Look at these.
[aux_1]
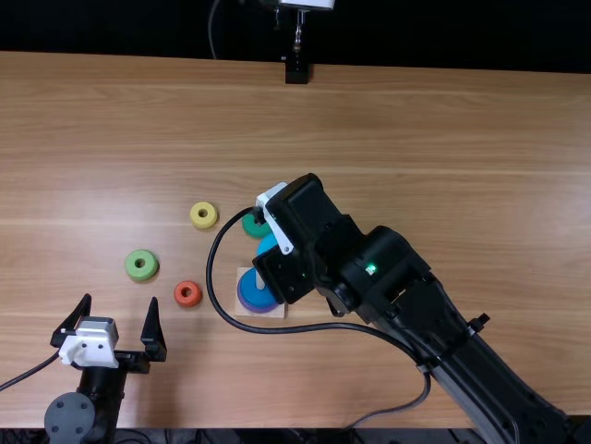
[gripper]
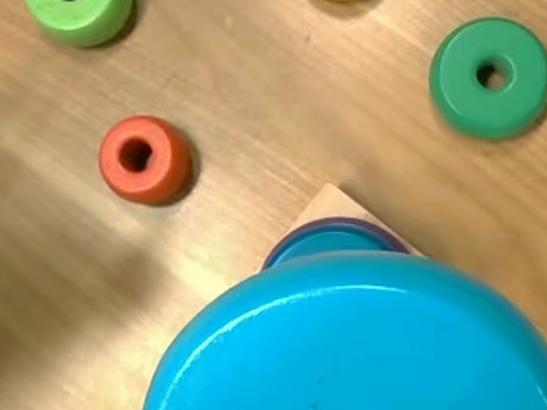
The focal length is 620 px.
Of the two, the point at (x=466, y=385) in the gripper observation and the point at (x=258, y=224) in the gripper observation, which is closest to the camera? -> The point at (x=466, y=385) in the gripper observation.
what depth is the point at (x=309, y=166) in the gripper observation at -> 32.1 centimetres.
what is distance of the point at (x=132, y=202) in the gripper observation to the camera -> 32.6 centimetres.
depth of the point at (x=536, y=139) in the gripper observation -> 29.8 centimetres.
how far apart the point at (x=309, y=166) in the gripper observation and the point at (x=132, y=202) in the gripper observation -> 9.1 centimetres.
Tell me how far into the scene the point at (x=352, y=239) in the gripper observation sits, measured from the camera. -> 26.1 centimetres.
